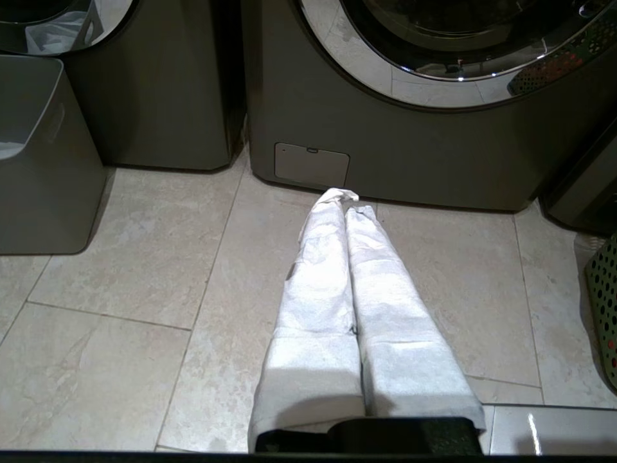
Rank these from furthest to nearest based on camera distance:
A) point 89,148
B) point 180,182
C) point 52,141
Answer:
point 180,182, point 89,148, point 52,141

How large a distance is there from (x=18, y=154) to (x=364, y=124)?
579 millimetres

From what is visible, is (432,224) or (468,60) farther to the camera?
(432,224)

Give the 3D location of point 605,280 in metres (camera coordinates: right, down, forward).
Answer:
(0.588, 0.096, 0.829)

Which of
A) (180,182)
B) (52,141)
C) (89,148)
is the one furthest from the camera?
(180,182)

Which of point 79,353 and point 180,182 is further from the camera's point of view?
point 180,182

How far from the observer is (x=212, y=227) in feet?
3.023

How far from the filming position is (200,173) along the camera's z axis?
100.5cm

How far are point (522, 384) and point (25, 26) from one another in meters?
1.091

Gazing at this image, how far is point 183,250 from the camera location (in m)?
0.883

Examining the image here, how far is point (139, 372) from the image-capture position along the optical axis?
0.734 metres

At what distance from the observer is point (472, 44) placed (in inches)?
27.97

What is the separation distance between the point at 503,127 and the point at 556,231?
35.4cm

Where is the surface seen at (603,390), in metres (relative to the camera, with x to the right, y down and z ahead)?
(0.550, 0.296, 0.780)

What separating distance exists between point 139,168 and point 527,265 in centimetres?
91.7

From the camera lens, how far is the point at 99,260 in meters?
0.851

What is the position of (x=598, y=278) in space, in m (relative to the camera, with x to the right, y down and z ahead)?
(0.592, 0.095, 0.856)

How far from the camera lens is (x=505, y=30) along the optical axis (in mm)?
705

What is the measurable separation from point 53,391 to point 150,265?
277 millimetres

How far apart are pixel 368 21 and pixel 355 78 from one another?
8.8 centimetres

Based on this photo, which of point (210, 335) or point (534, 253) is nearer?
point (210, 335)

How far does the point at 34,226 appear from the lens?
0.760 meters

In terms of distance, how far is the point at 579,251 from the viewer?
0.956 meters
